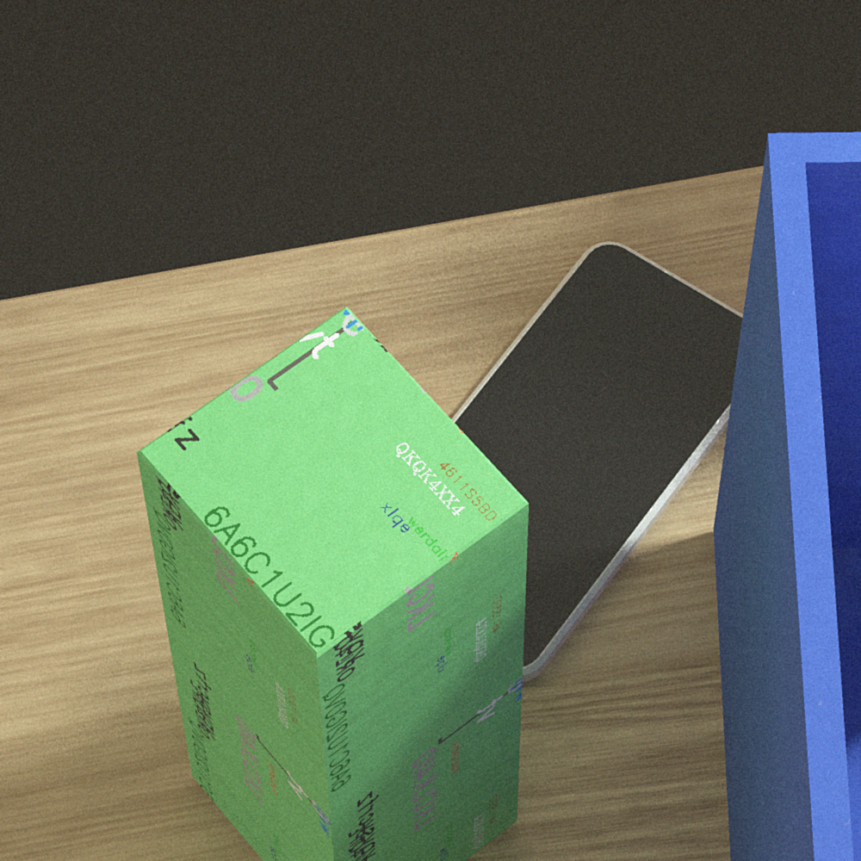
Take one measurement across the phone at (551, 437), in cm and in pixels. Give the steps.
Real size: about 7.0 cm
Edge pixels: (480, 383), (658, 517)
Size in pixels = sqrt((658 - 480)^2 + (517 - 383)^2) = 223 px
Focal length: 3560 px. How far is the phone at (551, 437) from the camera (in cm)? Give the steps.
Distance = focal length * real size / size in pixels = 3560 * 7.0 / 223 = 111.7 cm
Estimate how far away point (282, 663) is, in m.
0.871
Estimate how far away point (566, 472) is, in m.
1.086
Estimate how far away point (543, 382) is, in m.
1.101
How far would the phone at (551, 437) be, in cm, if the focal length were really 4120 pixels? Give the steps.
Distance = focal length * real size / size in pixels = 4120 * 7.0 / 223 = 129.3 cm
